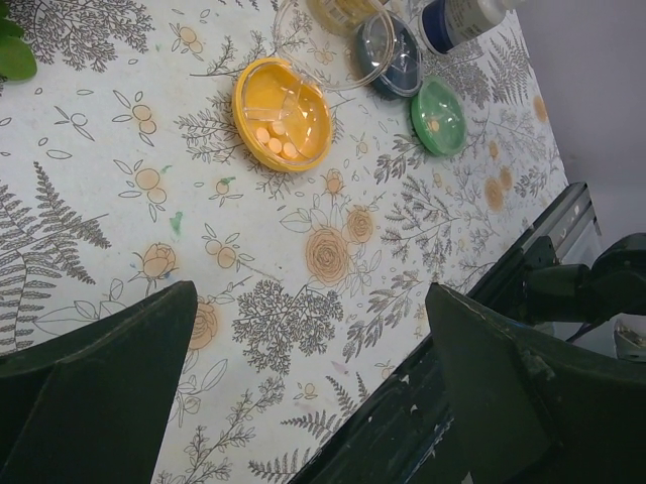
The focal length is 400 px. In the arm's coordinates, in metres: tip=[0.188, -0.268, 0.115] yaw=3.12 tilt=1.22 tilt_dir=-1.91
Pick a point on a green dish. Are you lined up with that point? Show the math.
Green dish: at (436, 108)
Where the gripper would land if it went straight down: (203, 306)
Error right in the image ≈ 0.205 m
Error up in the image ≈ 0.193 m
Image right, in the arm's axes = (cos(yaw), sin(yaw)) = (cos(3.12), sin(3.12)) = (-1.000, 0.022)
Image up, in the arm's axes = (-sin(yaw), cos(yaw)) = (-0.022, -1.000)
Move = error right · image right + error up · image up = 0.205 · (-1.000, 0.022) + 0.193 · (-0.022, -1.000) = (-0.209, -0.188) m
Target = tip + move = (0.188, -0.268) + (-0.209, -0.188) = (-0.021, -0.456) m
Distance to move = √((-0.209)² + (-0.188)²) = 0.281 m
Lined up (within 0.02 m)? 0.281 ≥ 0.02, so no
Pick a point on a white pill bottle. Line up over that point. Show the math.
White pill bottle: at (449, 22)
Where the gripper would land if it went straight down: (203, 306)
Error right in the image ≈ 0.202 m
Error up in the image ≈ 0.272 m
Image right, in the arm's axes = (cos(yaw), sin(yaw)) = (cos(3.12), sin(3.12)) = (-1.000, 0.022)
Image up, in the arm's axes = (-sin(yaw), cos(yaw)) = (-0.022, -1.000)
Move = error right · image right + error up · image up = 0.202 · (-1.000, 0.022) + 0.272 · (-0.022, -1.000) = (-0.208, -0.268) m
Target = tip + move = (0.188, -0.268) + (-0.208, -0.268) = (-0.020, -0.536) m
Distance to move = √((-0.208)² + (-0.268)²) = 0.339 m
Lined up before the move (within 0.02 m)? 0.339 ≥ 0.02, so no
